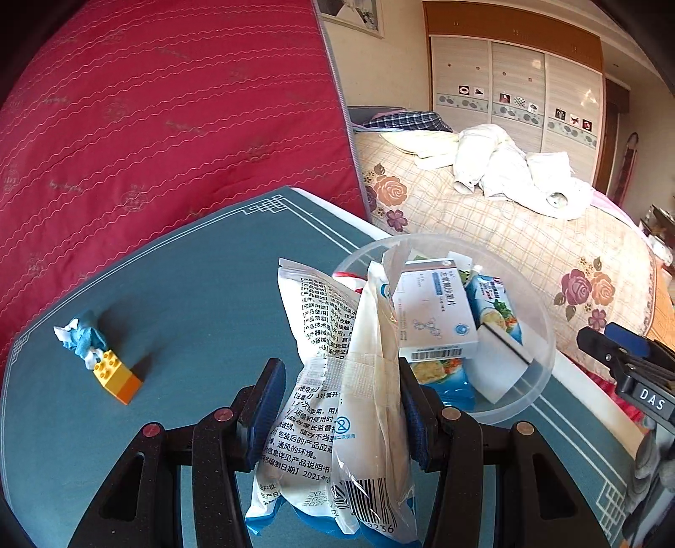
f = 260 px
The range from the camera to the spot at pixel (212, 436) is 6.0 centimeters.
Relative to the camera, the spot at pixel (455, 152) sits at a depth of 83.1 centimeters.
Of the spot at pixel (217, 304) and the spot at pixel (466, 395), the more distant from the viewpoint is the spot at pixel (217, 304).
The distance from the camera to the spot at pixel (409, 417) is 7.8 centimeters.
The estimated distance from the spot at pixel (217, 304) to the spot at pixel (409, 417) is 25.5 centimeters.
The image puts the spot at pixel (370, 472) at a depth of 6.2 centimeters.
Going straight from the spot at pixel (212, 436) to the spot at pixel (466, 395) covers 16.8 centimeters.
